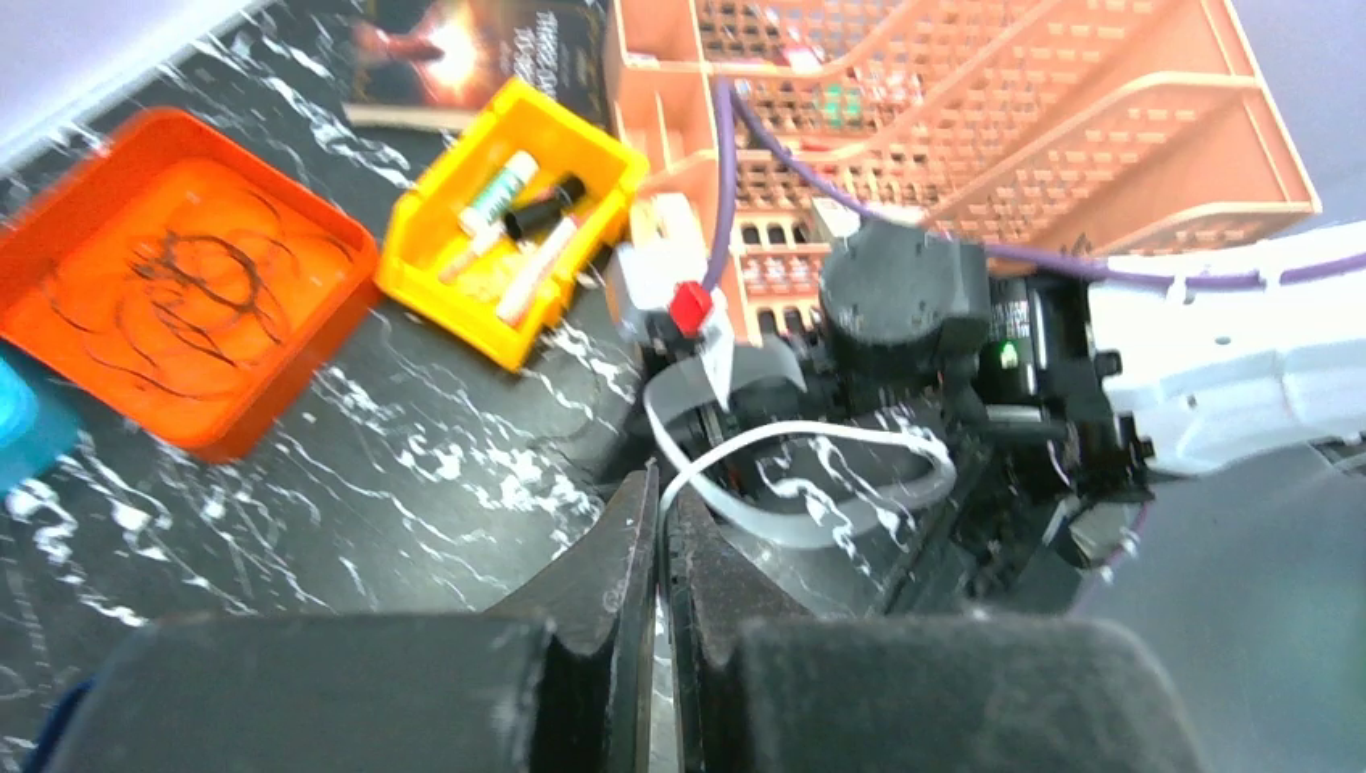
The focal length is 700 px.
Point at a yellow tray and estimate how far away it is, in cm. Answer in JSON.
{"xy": [524, 121], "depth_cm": 53.4}
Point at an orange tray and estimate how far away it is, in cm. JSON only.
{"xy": [187, 289], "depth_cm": 49.5}
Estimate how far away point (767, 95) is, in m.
0.606
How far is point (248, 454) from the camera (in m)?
0.474
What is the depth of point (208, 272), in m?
0.501
